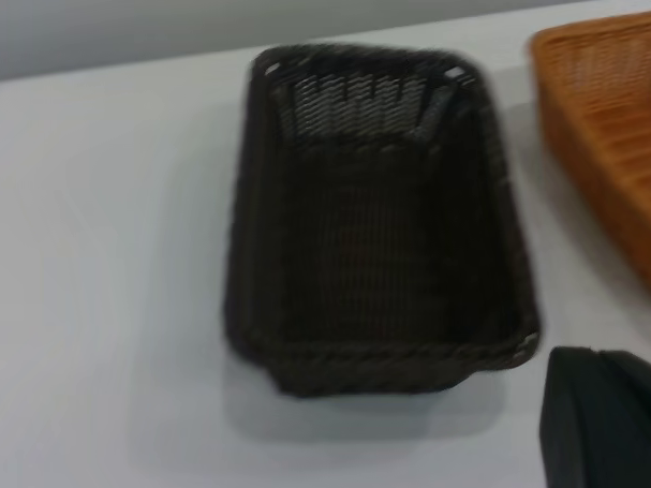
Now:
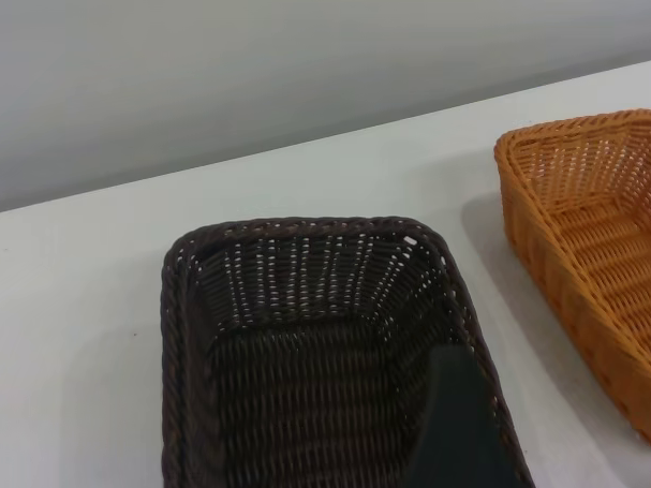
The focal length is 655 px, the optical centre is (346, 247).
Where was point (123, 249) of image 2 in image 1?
[218, 96]
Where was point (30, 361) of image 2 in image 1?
[141, 164]
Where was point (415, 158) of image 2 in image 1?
[475, 46]
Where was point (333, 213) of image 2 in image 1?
hidden
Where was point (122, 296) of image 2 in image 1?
[214, 128]
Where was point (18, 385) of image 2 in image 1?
[131, 178]
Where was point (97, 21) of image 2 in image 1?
out of view
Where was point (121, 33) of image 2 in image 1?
out of view
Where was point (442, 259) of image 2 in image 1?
[475, 87]
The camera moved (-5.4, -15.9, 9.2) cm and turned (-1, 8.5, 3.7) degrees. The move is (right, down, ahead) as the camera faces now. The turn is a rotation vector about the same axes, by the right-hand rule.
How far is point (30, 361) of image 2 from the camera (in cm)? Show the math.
Same point in image 1: (141, 164)
Lens distortion: small
With the camera's turn undone = (141, 164) rotated by (1, -8.5, -3.7) degrees = (22, 164)
Shift in y = 164 - 361 = -197 px
Pixels from centre = 164 - 247 = -83 px
Depth = (focal length * move down - pixels from centre * move ahead) / shift = (655 * (-15.9) - (-83) * 9.2) / (-197) = (-10414.5 - (-763.6)) / (-197) = -9650.9 / (-197) = 49.0 cm
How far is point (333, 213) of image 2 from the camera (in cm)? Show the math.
Same point in image 1: hidden, so can't triangulate
Estimated depth ~ 62.6 cm
